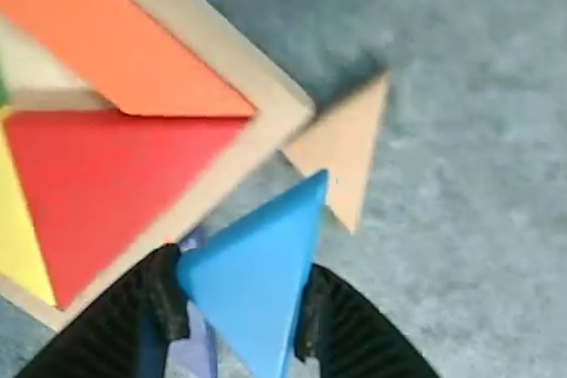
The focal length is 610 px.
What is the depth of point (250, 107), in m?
0.16
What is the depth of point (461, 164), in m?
0.17
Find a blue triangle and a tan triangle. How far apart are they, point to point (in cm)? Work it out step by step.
Blue triangle: at (245, 280), depth: about 11.3 cm
Tan triangle: at (338, 142), depth: about 15.8 cm
Difference in the image plane: about 3.5 cm
Depth difference = 15.8 - 11.3 = 4.5 cm
Total distance = sqrt(difference in the image plane^2 + depth difference^2) = sqrt(3.5^2 + 4.5^2) = 5.7 cm
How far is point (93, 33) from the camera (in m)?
0.15
